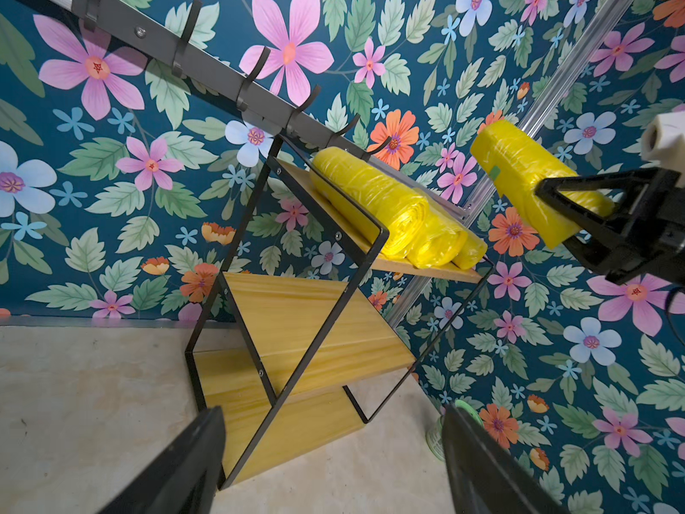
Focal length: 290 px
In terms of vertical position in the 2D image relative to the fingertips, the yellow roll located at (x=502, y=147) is further up.
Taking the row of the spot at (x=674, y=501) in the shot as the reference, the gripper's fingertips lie above it.
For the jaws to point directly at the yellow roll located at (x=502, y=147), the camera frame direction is up.
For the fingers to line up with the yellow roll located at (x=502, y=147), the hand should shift 16.3 cm right.
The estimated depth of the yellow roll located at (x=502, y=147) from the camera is 28.5 cm.
